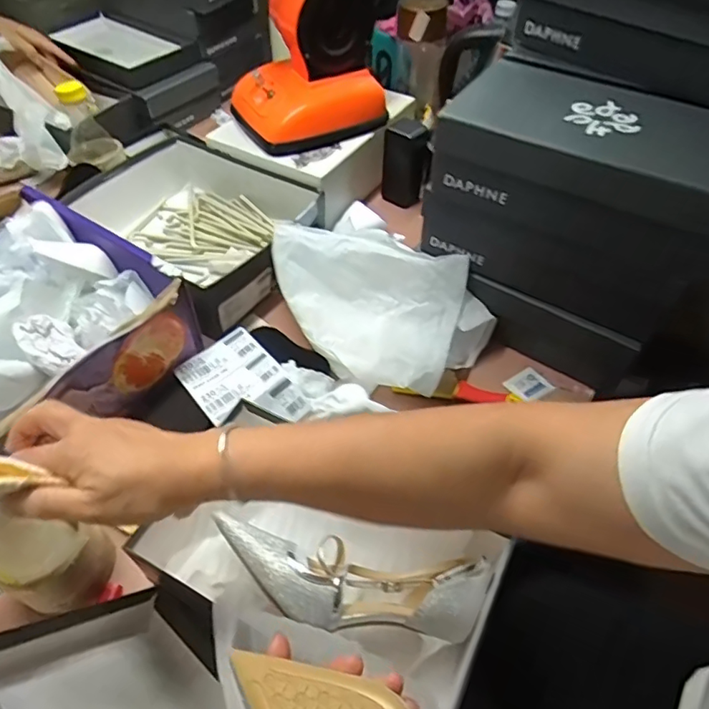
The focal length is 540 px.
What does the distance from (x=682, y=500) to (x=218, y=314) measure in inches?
22.62

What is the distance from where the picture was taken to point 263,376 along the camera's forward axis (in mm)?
637

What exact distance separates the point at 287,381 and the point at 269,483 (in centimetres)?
29.0

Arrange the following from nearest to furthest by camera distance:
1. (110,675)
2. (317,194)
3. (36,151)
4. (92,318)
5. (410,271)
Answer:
1. (110,675)
2. (92,318)
3. (410,271)
4. (317,194)
5. (36,151)

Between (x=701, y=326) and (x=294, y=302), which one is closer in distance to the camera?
(x=294, y=302)

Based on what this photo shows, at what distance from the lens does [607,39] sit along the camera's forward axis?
1.942 feet

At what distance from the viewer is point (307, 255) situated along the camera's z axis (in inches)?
26.95

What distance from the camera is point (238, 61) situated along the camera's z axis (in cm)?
121.0

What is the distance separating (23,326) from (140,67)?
2.741 feet

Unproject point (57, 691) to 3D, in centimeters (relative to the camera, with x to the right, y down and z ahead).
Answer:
(-21.6, 24.5, 39.5)

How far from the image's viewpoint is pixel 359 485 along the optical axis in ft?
1.131

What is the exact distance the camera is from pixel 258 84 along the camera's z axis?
0.813 meters

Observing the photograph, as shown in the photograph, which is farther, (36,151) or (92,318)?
(36,151)

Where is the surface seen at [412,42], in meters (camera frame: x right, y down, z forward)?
(0.096, -0.511, 0.887)

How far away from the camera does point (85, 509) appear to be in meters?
0.331

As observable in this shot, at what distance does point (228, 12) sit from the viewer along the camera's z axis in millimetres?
1127

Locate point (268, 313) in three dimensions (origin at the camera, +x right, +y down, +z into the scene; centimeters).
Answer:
(-11.9, -5.7, 75.1)

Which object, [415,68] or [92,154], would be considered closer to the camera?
[92,154]

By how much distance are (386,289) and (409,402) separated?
0.474ft

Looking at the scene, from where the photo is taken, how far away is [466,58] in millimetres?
895

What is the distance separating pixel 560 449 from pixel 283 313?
0.495m

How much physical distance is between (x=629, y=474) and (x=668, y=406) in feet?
0.128

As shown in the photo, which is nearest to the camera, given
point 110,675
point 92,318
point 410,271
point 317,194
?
point 110,675
